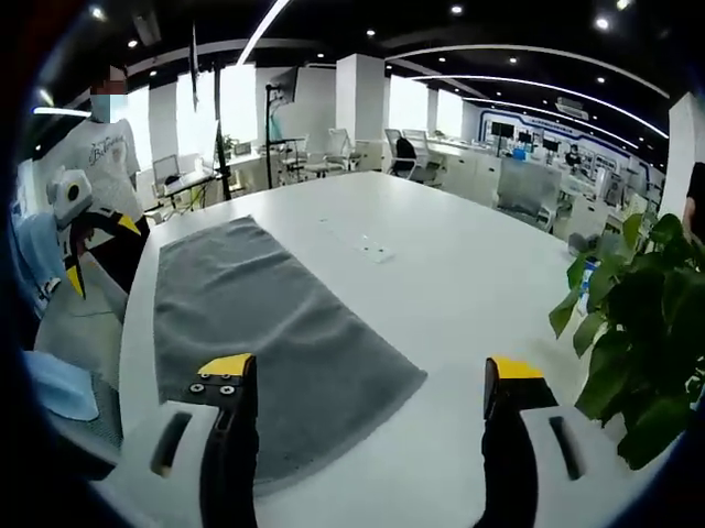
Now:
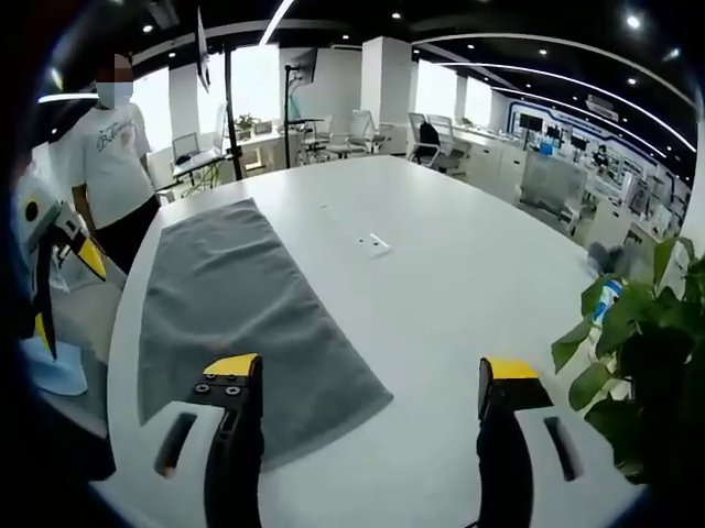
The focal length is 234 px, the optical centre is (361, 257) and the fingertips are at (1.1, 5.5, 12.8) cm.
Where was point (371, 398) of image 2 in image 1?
[410, 377]
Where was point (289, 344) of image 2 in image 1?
[321, 343]
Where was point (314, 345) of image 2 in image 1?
[346, 341]
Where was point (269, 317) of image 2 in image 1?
[296, 320]
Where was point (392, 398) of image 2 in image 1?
[427, 375]
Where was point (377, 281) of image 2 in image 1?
[388, 281]
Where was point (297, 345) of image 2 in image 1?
[330, 343]
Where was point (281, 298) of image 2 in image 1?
[305, 302]
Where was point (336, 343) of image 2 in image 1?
[366, 337]
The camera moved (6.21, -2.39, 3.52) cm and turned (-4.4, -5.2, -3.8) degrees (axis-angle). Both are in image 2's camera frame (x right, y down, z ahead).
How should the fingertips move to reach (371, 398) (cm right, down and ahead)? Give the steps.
Same point in image 1: (410, 377)
Lens distortion: noticeable, but triangulation still works here
With the camera's turn undone = (410, 377) rotated by (4.4, 5.2, 3.8) degrees = (423, 361)
Shift in x = 423 − 371 = 52 px
Pixels from centre = 423 − 361 = 62 px
Depth = (focal length × move right − pixels from centre × move ahead) / shift = (234 × 6.21 − 62 × 3.52) / 52 = (1453.14 − 218.24) / 52 = 1234.9 / 52 = 23.7 cm
Right of the camera ≈ 1.2 cm
Down from the camera ≈ 16.6 cm
From the fingertips = (right, down, depth) − fingertips = (1.2, 16.6, 23.7) − (1.1, 5.5, 12.8) = (0.1, 11.1, 10.9) cm
If I closed now, would that point be between the fingertips? no
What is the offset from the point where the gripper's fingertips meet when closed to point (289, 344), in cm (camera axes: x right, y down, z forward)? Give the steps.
Same point in image 1: (321, 343)
Lens distortion: too large to triangulate
Depth ≈ 28.4 cm
Right of the camera ≈ -9.6 cm
Down from the camera ≈ 11.7 cm
From the fingertips = (right, down, depth) − fingertips = (-9.6, 11.7, 28.4) − (1.1, 5.5, 12.8) = (-10.7, 6.2, 15.6) cm
If I closed now, would that point be between the fingertips? no
